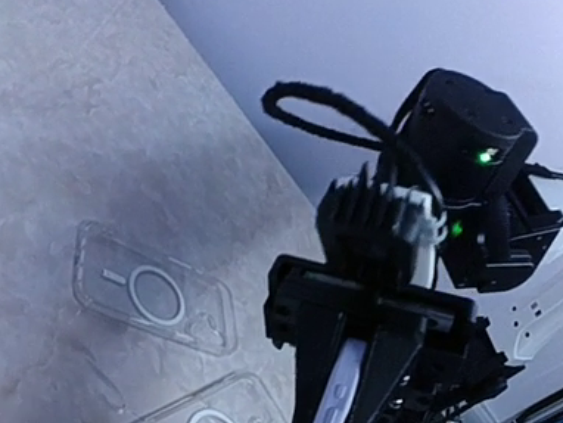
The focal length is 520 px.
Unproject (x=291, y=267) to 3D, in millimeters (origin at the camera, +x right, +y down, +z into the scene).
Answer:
(5, 27, 251)

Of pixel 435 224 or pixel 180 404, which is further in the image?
pixel 180 404

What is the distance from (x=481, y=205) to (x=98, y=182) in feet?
1.02

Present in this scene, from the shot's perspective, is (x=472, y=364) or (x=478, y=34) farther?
(x=478, y=34)

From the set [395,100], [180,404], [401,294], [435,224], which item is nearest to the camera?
[435,224]

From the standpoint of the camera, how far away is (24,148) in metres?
0.38

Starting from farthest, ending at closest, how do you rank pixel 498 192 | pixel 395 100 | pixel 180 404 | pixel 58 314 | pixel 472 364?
pixel 395 100
pixel 472 364
pixel 180 404
pixel 58 314
pixel 498 192

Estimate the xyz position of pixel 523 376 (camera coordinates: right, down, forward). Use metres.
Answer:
(0.407, 0.277, 0.782)

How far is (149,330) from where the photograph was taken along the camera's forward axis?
376 mm

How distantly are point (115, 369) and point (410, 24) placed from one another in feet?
2.07

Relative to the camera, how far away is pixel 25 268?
323mm

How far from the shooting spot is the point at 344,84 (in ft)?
2.58

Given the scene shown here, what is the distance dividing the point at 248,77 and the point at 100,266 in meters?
0.54

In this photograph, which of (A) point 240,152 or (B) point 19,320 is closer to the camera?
(B) point 19,320

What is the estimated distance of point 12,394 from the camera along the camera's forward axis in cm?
26.1

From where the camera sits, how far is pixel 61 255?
1.164 ft

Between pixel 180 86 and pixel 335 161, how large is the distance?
0.26 metres

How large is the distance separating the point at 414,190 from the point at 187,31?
774 millimetres

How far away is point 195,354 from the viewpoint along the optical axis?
1.308 feet

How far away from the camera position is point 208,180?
0.58m

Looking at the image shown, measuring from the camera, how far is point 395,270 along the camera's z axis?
0.19 metres

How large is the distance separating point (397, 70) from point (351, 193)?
24.69 inches

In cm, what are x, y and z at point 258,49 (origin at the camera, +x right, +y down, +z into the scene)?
(-4.0, -26.4, 82.4)
